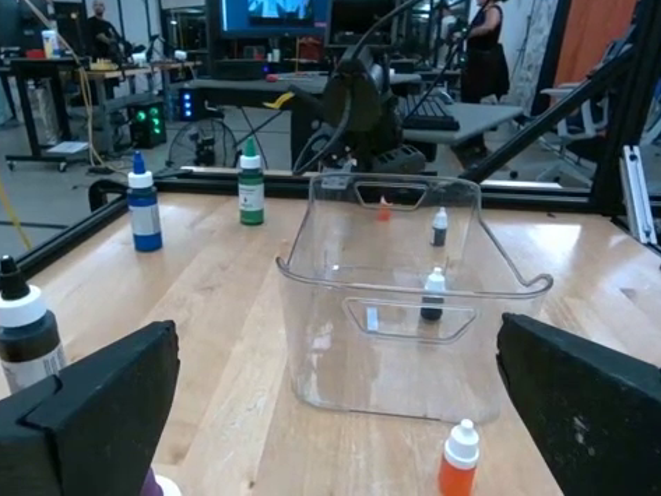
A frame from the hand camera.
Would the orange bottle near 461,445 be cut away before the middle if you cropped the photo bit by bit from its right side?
yes
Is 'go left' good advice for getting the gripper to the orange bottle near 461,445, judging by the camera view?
no
